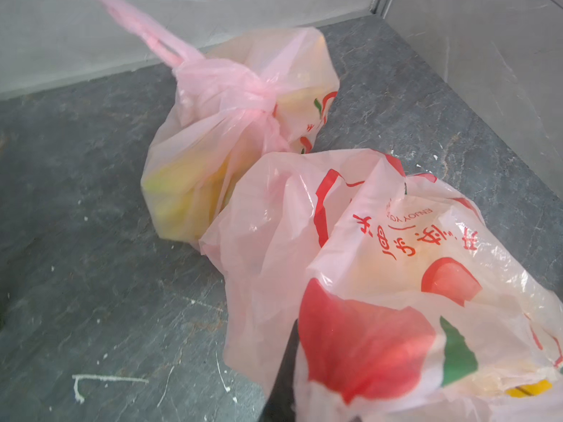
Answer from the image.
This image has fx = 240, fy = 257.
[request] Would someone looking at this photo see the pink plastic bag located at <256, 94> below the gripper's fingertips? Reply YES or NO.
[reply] NO.
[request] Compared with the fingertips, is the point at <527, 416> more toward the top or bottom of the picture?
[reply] The point at <527, 416> is nearer the bottom of the picture than the fingertips.
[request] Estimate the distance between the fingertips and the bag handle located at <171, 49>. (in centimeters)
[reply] The bag handle located at <171, 49> sits 27.0 cm from the gripper's fingertips.
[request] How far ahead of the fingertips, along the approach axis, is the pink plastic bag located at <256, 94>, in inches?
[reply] Along the gripper's pointing direction, the pink plastic bag located at <256, 94> lies ahead of the fingertips by 7.4 in.
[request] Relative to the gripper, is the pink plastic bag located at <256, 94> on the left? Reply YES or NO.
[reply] YES
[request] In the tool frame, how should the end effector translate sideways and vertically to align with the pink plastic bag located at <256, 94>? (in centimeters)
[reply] The sideways and vertical offset from the gripper's axis to the pink plastic bag located at <256, 94> is 5.2 cm to the left and 6.5 cm up.
